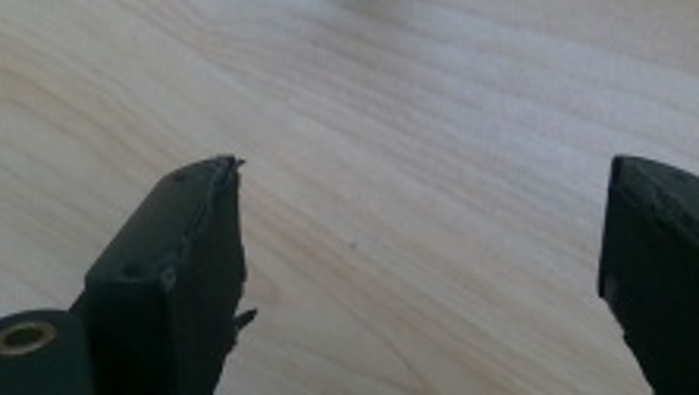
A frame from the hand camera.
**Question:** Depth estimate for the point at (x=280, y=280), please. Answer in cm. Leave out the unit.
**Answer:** 18.9

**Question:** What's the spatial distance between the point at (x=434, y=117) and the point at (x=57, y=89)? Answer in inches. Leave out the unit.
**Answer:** 4.2

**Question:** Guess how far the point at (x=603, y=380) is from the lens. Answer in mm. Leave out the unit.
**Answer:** 183

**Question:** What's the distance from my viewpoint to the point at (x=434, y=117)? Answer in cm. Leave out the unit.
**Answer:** 18.9

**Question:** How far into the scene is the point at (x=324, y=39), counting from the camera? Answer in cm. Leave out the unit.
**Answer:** 19.1

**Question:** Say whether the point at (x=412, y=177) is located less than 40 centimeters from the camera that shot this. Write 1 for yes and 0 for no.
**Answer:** 1

